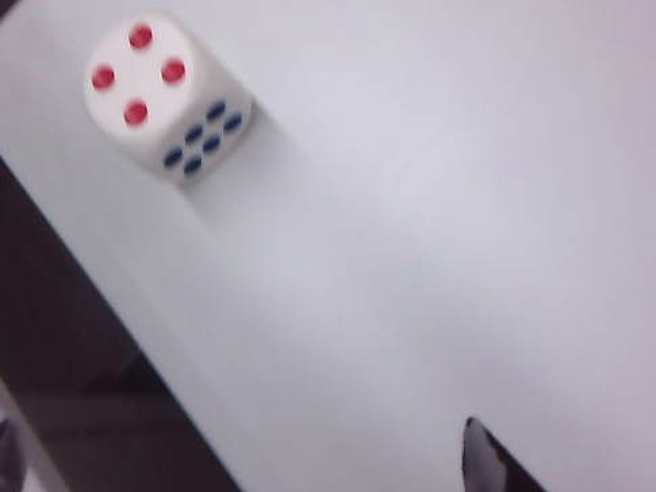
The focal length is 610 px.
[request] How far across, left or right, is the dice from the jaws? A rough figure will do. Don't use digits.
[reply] left seventy-eight millimetres
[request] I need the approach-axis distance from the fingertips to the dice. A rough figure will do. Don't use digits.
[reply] two hundred seventy-seven millimetres
